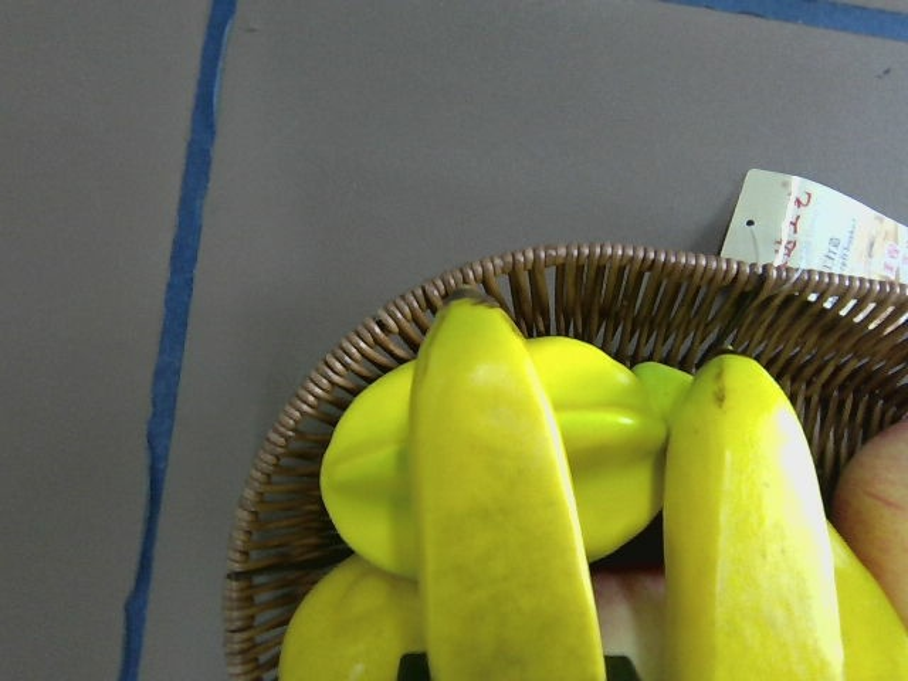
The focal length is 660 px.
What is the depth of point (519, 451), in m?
0.127
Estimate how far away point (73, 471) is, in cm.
24.7
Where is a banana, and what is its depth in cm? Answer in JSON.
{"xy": [505, 589], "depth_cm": 12.2}
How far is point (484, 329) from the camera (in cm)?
14.1
